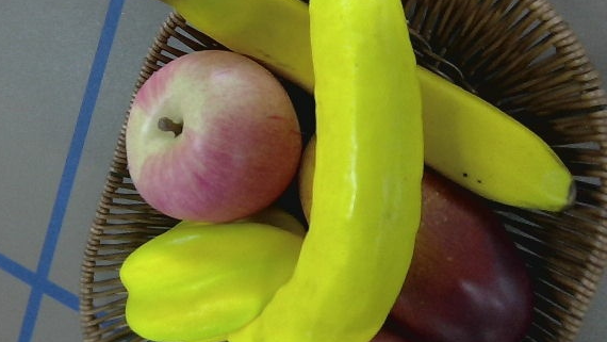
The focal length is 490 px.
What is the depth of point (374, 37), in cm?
18.5
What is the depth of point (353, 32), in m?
0.187
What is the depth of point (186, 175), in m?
0.209
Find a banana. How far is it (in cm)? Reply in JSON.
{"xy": [477, 145], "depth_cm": 20.1}
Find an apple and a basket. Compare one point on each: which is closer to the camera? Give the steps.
Apple: pixel (213, 132), depth ≈ 20.7 cm
Basket: pixel (485, 31), depth ≈ 23.1 cm
Comparison: 20.7 < 23.1
Answer: apple
